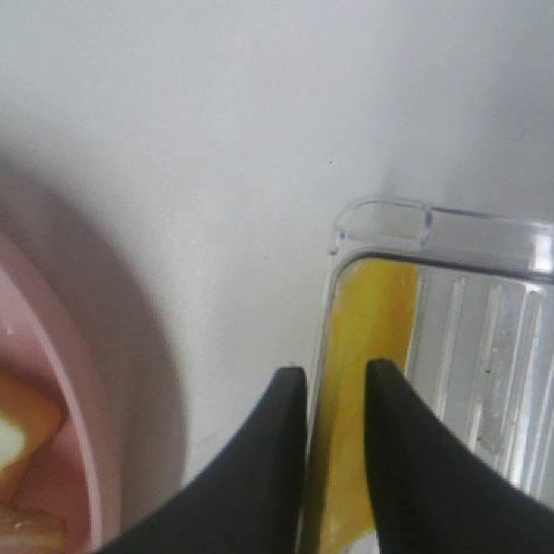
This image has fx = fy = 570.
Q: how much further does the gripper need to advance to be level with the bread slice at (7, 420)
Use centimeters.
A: 3.4 cm.
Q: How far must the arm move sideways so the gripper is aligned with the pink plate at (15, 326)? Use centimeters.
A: Left by 9.3 cm.
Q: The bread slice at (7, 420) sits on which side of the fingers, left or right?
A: Left.
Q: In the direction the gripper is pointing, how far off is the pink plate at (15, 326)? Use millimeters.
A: 58 mm.
